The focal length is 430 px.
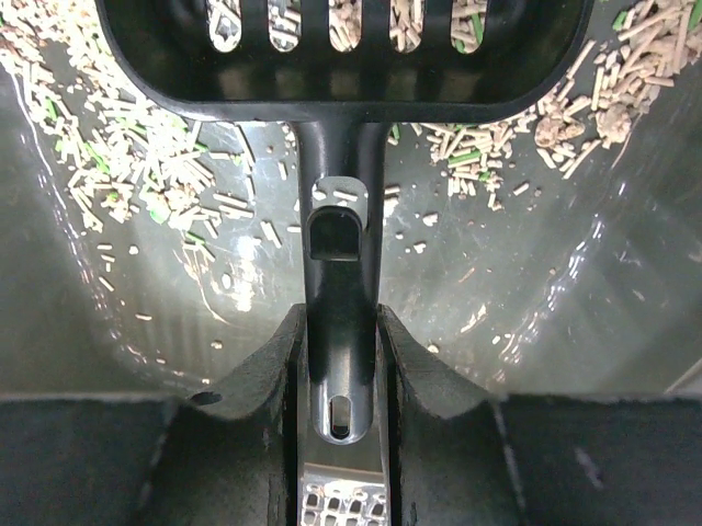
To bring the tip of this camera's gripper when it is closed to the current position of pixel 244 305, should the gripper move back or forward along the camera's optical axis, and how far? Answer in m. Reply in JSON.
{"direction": "forward", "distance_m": 0.065}

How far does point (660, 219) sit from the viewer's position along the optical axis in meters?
0.145

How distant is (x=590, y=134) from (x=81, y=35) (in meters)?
0.169

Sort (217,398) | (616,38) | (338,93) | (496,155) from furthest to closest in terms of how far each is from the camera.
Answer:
(496,155) > (616,38) > (338,93) > (217,398)

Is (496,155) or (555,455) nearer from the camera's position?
(555,455)

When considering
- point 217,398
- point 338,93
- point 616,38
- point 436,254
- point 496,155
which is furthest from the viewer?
point 436,254

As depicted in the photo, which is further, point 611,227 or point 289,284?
point 289,284

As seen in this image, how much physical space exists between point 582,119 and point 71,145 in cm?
18.5

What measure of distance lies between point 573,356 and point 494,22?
5.65 inches

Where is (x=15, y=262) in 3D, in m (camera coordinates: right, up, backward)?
(-0.147, 0.001, -0.188)

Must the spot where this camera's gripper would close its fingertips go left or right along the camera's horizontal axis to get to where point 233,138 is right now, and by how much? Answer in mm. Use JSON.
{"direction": "left", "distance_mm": 40}

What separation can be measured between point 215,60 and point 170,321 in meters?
0.158

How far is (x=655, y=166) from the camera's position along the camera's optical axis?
0.146 meters

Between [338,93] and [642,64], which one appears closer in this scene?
[338,93]

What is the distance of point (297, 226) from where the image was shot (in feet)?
0.586

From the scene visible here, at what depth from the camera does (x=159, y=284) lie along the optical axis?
0.211 metres

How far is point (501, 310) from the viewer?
19.8 cm

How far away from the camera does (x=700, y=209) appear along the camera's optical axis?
0.131 m

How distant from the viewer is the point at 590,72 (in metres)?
0.130

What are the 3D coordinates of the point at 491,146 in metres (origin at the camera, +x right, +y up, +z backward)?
(0.049, 0.041, -0.148)

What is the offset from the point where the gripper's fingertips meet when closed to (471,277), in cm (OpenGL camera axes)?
(5.6, 1.2, -3.9)

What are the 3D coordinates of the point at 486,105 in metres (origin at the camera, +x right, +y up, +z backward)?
(0.030, 0.034, -0.092)

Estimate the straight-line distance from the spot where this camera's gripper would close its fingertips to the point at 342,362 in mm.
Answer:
25

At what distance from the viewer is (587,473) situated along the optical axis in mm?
30

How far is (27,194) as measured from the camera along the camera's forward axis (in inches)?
7.17

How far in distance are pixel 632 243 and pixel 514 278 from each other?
4.6 centimetres

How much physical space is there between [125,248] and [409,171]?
0.135 m
